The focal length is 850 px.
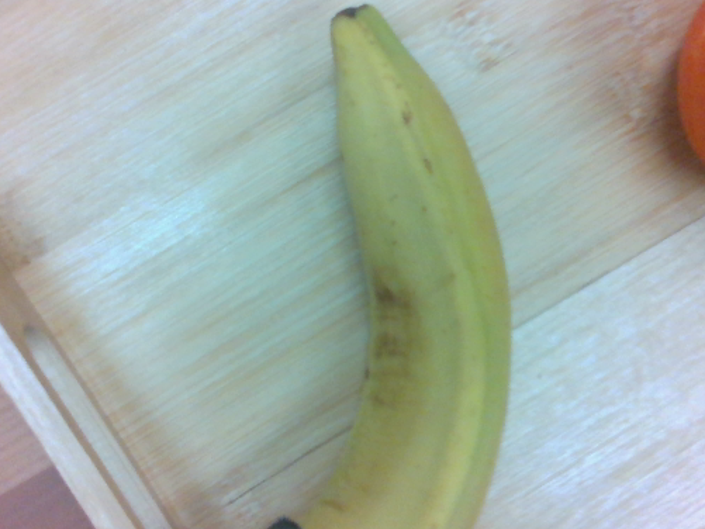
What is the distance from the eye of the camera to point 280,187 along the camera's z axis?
24.1 cm

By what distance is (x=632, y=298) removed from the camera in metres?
0.252

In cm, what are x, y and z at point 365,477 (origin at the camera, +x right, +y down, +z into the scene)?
(0.3, 5.3, 21.6)

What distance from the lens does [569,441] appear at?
253 mm

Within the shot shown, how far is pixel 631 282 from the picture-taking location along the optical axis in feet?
0.824

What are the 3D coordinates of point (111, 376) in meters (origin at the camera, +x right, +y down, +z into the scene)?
(-0.068, 0.031, 0.241)

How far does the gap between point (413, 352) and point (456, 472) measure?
0.096 feet

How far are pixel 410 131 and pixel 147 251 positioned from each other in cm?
8.7

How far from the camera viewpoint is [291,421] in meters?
0.246

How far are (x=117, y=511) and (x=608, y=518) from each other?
0.140 metres

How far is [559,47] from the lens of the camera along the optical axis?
0.244 metres

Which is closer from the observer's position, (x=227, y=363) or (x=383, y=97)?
(x=383, y=97)

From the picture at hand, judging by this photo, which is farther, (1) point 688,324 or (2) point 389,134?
(1) point 688,324

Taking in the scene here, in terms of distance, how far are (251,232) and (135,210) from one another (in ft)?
0.107

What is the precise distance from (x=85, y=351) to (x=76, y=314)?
1.1cm

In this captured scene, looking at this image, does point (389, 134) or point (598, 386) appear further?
point (598, 386)

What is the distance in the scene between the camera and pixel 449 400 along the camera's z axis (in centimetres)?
20.3

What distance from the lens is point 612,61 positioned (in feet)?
0.809

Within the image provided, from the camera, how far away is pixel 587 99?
24.7cm

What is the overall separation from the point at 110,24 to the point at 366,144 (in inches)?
3.35

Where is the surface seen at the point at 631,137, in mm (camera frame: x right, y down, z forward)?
(81, -37, 249)
